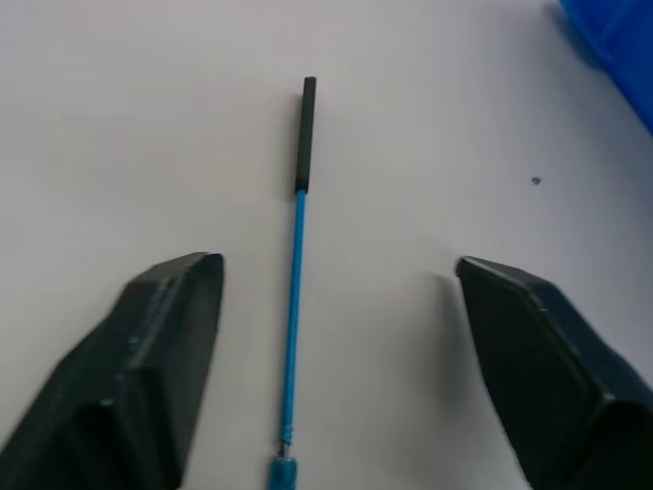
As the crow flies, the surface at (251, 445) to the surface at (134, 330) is thirty-nine millimetres.
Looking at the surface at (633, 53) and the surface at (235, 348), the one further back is the surface at (633, 53).
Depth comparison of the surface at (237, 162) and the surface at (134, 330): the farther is the surface at (237, 162).
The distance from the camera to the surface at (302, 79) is one hundred thirty-three millimetres.
